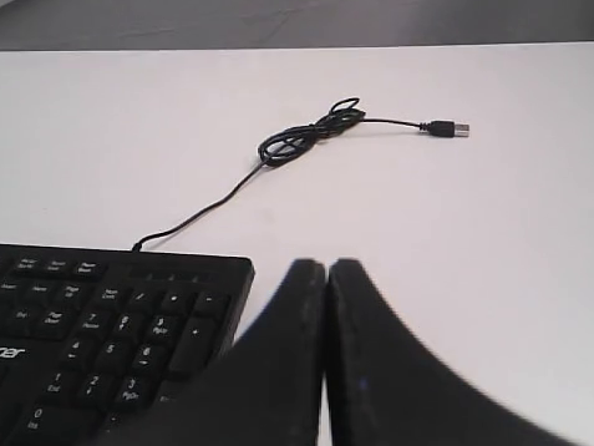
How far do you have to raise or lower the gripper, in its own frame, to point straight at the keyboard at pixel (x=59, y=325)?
12.2 cm down
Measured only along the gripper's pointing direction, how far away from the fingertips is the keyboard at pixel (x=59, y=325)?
approximately 18.0 cm
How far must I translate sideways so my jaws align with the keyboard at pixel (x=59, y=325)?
13.8 cm to the left
